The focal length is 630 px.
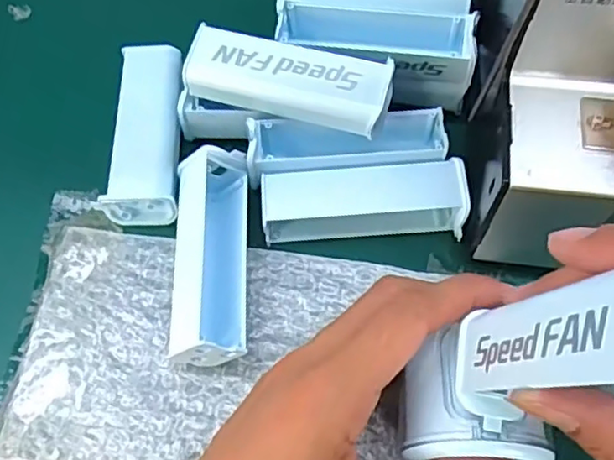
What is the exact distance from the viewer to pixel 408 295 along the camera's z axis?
0.232m

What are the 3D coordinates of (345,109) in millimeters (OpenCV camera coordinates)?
(18, -58, 300)

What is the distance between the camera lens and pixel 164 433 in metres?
0.279

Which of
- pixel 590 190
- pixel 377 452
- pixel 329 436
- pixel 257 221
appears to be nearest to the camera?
pixel 329 436

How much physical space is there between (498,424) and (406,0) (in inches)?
8.64

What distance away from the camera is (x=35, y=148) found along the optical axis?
2.233 ft

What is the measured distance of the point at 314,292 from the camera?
31.2cm

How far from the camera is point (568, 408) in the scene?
173mm

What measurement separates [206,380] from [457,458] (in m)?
0.122

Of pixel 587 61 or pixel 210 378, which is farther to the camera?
pixel 210 378

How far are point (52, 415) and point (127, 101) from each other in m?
0.164

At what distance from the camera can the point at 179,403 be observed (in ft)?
0.941

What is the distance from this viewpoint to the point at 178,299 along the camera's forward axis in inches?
11.69

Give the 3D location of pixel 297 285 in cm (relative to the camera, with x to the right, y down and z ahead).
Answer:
(-0.5, 2.8, 31.4)

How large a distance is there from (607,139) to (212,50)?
0.186 meters

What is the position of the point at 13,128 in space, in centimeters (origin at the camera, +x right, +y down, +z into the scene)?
(-30.9, -10.7, 66.2)

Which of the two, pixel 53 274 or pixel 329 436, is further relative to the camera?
pixel 53 274

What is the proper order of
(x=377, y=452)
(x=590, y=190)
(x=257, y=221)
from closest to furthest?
1. (x=590, y=190)
2. (x=377, y=452)
3. (x=257, y=221)

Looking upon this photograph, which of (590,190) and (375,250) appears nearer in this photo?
(590,190)

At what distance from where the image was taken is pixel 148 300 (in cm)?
31.1

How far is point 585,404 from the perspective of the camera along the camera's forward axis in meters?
0.172

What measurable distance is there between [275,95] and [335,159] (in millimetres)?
45

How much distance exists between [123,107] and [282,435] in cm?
20.2
